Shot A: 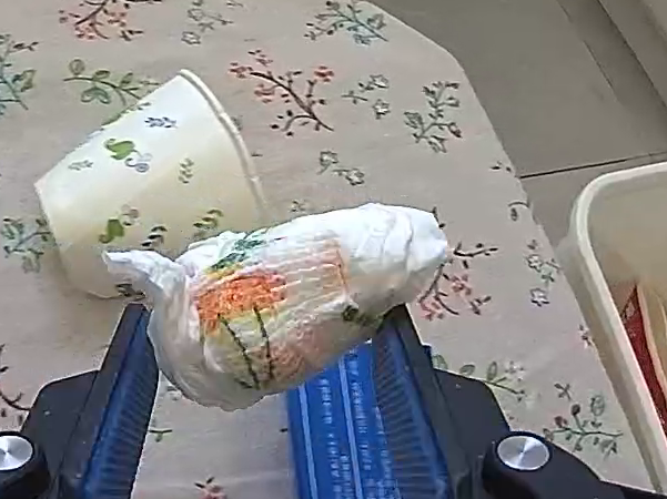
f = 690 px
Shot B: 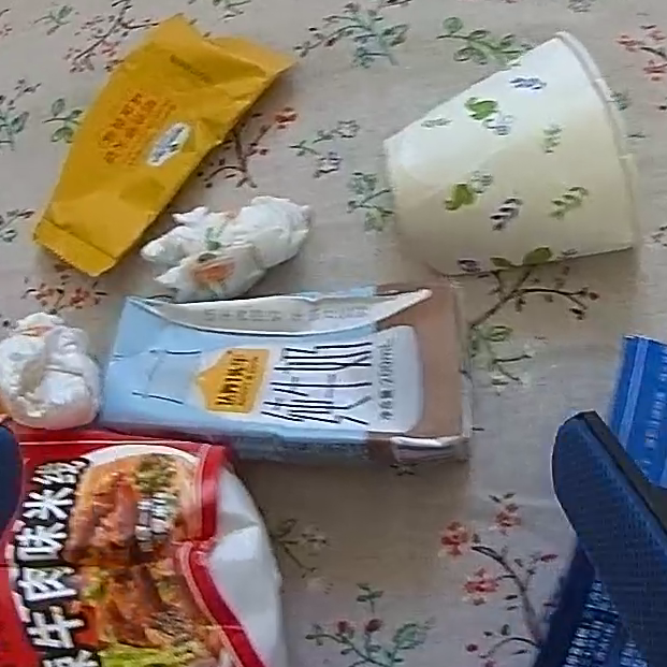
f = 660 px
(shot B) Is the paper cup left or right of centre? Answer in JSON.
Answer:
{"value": "right"}
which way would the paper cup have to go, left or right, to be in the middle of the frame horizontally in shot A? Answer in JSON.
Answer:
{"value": "right"}
